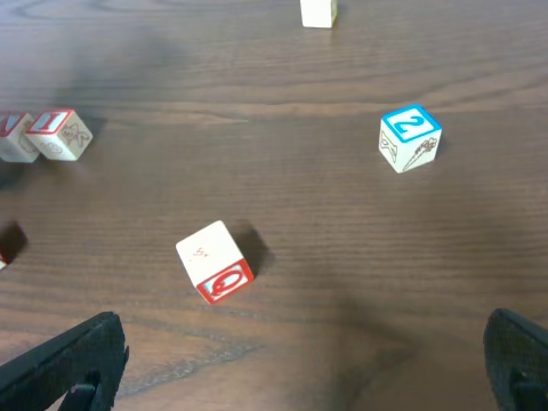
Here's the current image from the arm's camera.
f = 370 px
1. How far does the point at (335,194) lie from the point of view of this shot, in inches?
9.9
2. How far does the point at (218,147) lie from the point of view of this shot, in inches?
11.7
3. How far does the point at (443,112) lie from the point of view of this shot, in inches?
11.0
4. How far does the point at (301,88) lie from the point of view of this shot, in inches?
12.8
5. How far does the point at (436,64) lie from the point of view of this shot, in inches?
12.4
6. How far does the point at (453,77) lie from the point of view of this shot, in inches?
11.9
